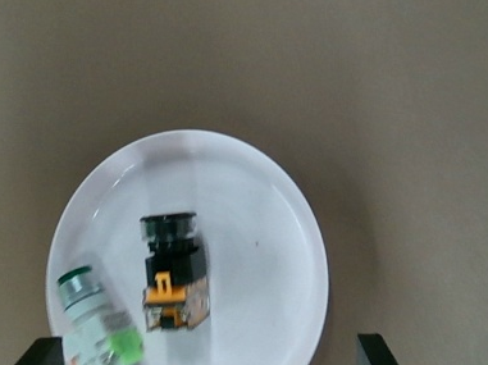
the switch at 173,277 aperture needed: 3.8 centimetres.
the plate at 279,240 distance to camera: 30.2 centimetres.
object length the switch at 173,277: 6.6 centimetres.
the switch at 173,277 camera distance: 28.5 centimetres.
